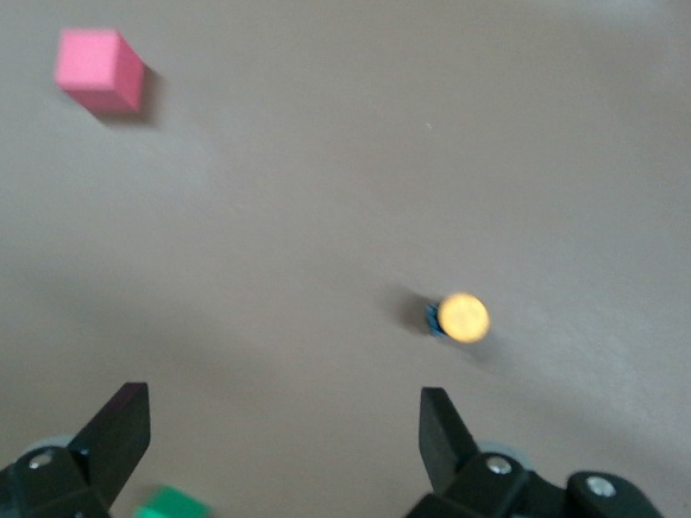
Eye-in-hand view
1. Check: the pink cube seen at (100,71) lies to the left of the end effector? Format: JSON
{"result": true}
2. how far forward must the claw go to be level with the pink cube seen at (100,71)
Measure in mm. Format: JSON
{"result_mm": 305}
